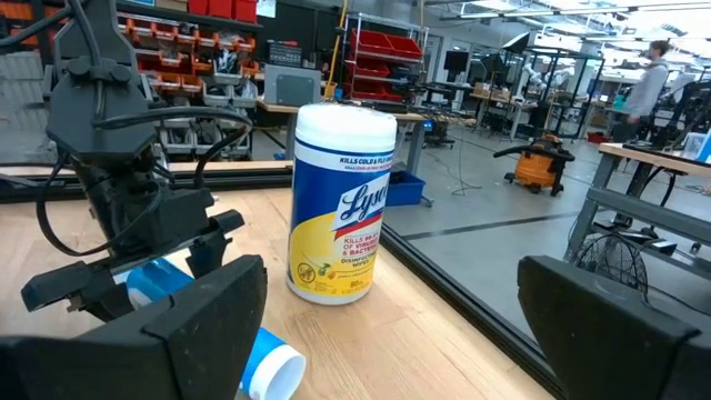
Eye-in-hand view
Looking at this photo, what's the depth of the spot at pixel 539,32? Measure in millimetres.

5201

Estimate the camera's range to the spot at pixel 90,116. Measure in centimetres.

24.4

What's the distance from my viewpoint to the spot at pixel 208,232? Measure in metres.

0.364

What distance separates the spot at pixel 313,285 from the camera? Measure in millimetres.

394

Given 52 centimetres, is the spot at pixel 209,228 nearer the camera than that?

Yes

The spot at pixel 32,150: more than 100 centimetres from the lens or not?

Yes

